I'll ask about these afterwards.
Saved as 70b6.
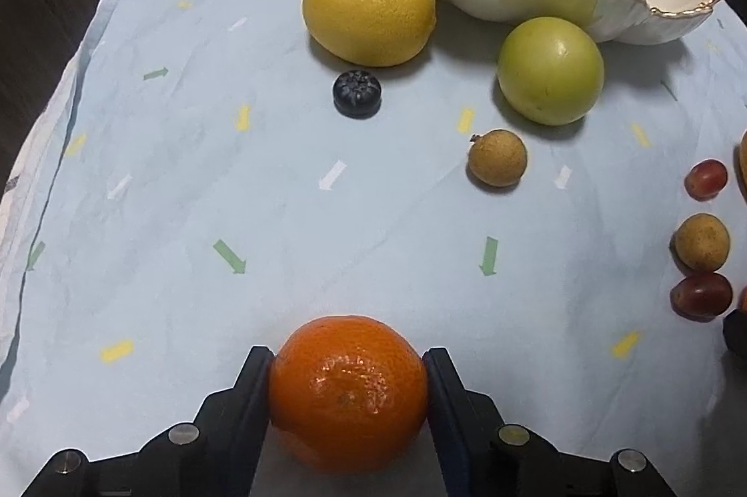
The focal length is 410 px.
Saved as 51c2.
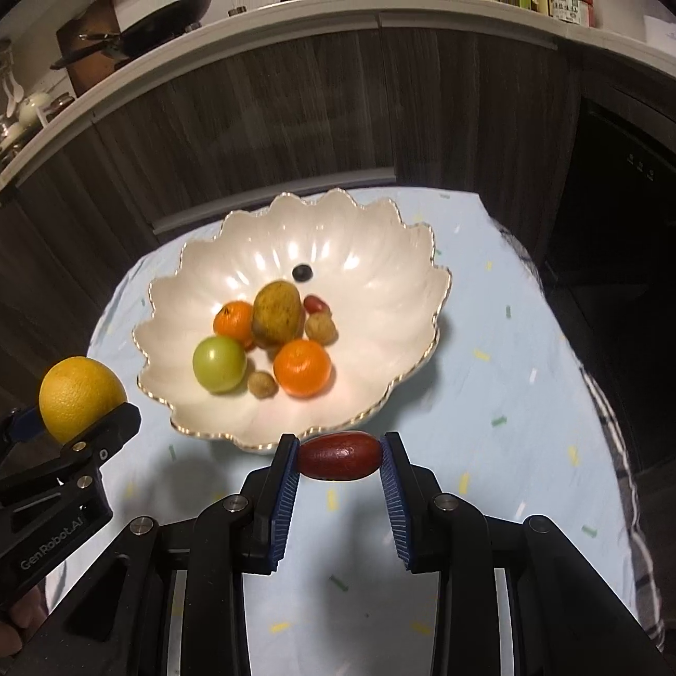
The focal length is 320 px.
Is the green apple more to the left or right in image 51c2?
Left.
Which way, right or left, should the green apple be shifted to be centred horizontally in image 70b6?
Left.
